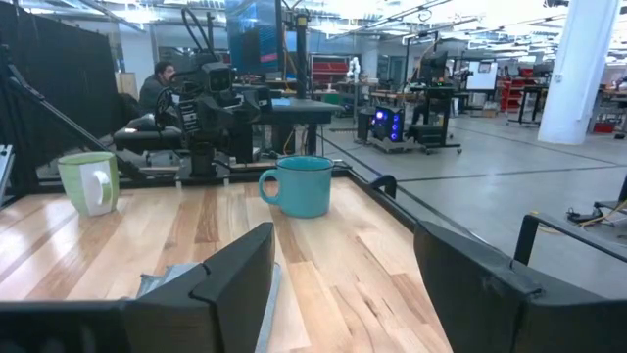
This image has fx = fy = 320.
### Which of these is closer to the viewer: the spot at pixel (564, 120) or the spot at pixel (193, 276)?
spot at pixel (193, 276)

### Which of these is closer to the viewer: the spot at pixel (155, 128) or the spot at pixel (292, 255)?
spot at pixel (292, 255)

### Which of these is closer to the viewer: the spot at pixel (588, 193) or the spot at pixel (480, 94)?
spot at pixel (588, 193)

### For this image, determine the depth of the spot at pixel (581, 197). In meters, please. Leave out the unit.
3.18

